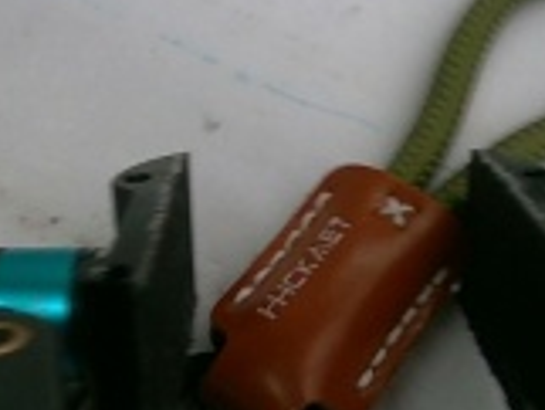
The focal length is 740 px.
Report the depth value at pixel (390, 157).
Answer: 12 centimetres.
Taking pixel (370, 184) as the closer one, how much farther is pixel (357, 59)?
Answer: 2 centimetres.
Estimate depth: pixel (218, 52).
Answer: 13 centimetres.
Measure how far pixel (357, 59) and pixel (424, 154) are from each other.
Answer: 2 centimetres.
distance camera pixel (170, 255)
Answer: 8 centimetres.
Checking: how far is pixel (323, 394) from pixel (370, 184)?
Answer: 3 centimetres.
